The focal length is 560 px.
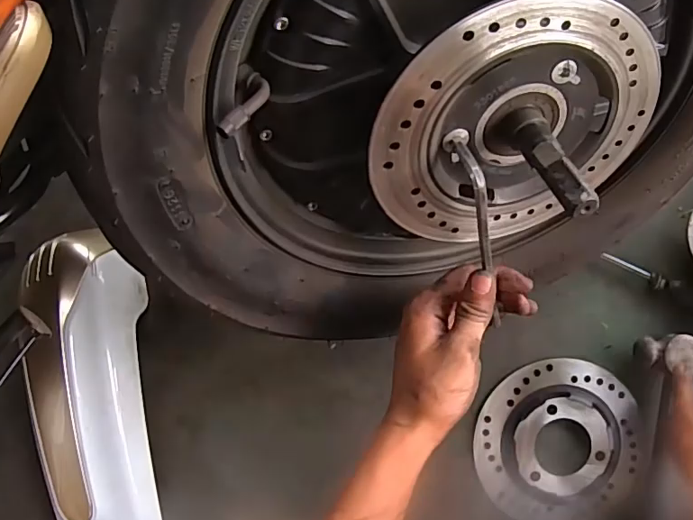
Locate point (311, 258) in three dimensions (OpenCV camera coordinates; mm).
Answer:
(-24, -1, 375)

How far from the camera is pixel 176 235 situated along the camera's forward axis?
299 mm

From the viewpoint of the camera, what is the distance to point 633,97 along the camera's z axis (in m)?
0.285

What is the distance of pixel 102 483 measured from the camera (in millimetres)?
531

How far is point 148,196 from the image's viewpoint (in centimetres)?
27.1

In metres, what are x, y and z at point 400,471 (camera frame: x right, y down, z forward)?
(0.032, 0.133, 0.332)

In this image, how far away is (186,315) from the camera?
593 millimetres

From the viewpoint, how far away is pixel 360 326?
428 mm

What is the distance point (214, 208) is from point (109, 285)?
12.87 inches

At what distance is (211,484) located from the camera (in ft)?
1.854

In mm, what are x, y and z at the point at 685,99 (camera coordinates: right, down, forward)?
(236, -133, 344)

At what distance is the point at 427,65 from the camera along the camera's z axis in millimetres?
239

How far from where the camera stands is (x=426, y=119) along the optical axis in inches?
10.46
